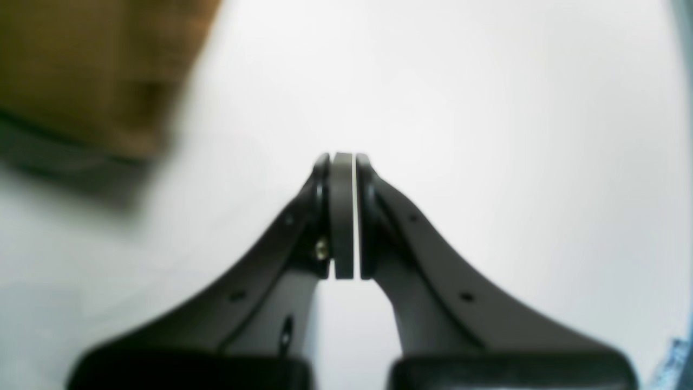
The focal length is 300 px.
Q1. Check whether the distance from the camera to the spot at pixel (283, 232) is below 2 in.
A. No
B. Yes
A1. A. No

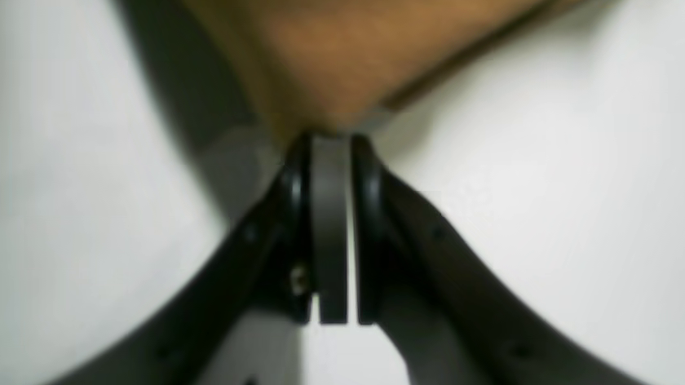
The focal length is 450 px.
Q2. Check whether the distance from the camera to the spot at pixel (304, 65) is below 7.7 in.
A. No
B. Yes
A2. B. Yes

